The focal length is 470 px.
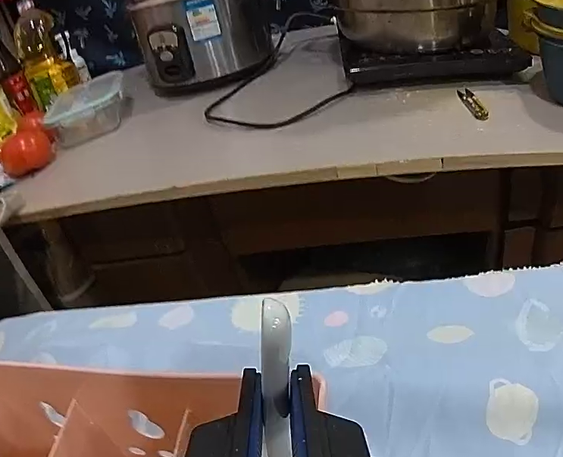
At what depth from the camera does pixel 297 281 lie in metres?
1.01

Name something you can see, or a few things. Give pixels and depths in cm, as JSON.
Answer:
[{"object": "rice cooker", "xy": [199, 17], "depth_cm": 71.8}, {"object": "blue patterned cloth", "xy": [540, 403], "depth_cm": 24.4}, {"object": "counter", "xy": [351, 146], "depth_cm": 54.0}, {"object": "pale white spoon", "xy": [276, 350], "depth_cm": 10.5}]

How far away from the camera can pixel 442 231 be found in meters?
0.69

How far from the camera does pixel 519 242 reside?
0.70 metres

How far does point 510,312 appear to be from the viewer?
32.7 cm

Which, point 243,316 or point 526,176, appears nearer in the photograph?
point 243,316

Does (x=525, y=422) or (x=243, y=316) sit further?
(x=243, y=316)

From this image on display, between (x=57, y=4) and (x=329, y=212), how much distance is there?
919 millimetres

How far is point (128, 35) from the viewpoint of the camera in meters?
1.08

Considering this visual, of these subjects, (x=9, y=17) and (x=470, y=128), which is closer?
(x=470, y=128)

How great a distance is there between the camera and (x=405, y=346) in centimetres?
31.5

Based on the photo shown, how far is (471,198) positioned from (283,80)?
366 mm

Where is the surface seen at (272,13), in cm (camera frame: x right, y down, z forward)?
(-2.0, -49.8, 100.5)

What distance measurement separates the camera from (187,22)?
71.8 cm

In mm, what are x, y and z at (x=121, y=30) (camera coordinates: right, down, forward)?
(-400, -509, 1070)

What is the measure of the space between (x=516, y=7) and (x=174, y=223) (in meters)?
0.70

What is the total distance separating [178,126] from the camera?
2.324 ft

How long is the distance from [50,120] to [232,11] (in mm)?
358
